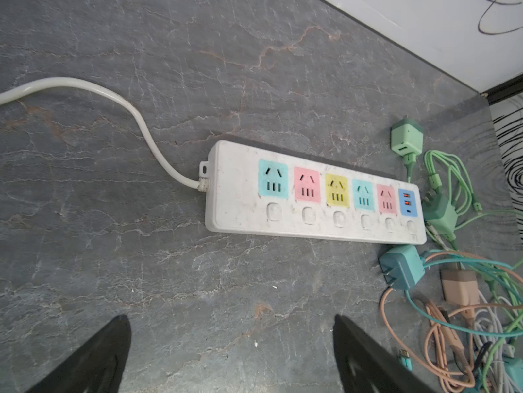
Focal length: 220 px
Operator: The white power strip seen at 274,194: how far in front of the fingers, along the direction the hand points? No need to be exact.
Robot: about 5 in
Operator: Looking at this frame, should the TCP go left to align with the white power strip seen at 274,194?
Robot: no
